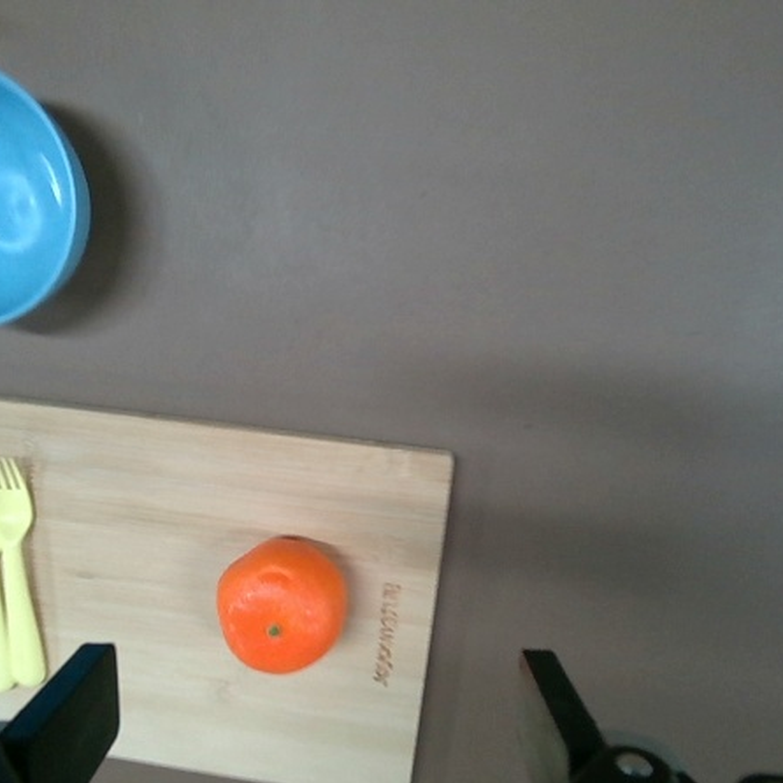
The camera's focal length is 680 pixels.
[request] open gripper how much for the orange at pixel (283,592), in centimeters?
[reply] 7.3 centimeters
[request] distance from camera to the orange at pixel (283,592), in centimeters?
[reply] 36.9 centimeters
